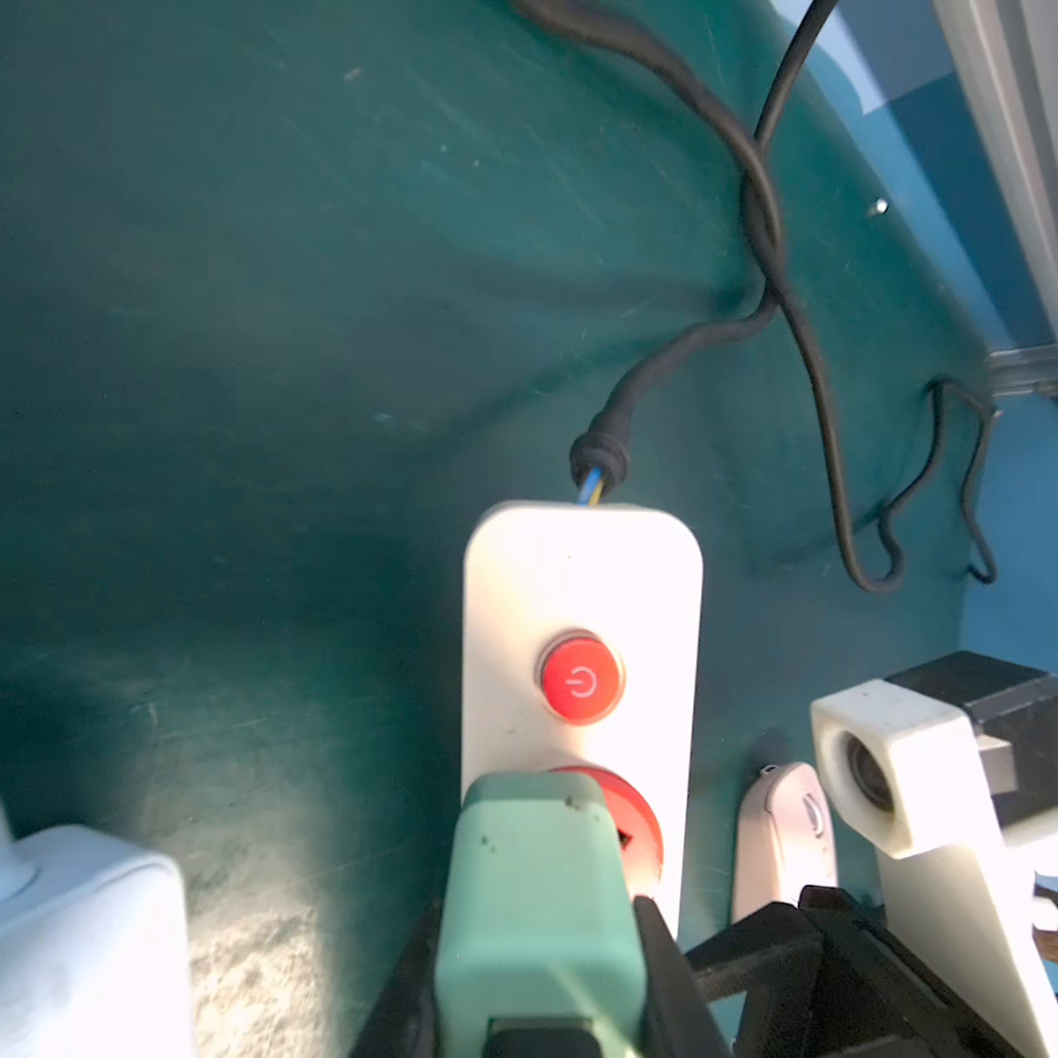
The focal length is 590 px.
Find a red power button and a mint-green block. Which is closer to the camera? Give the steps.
Red power button: at (577, 670), depth ≈ 10.6 cm
Mint-green block: at (542, 960), depth ≈ 7.0 cm
Depths: 7.0 < 10.6
Closer: mint-green block
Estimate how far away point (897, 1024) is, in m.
0.147
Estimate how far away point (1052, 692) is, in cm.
12.9
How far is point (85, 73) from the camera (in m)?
0.098
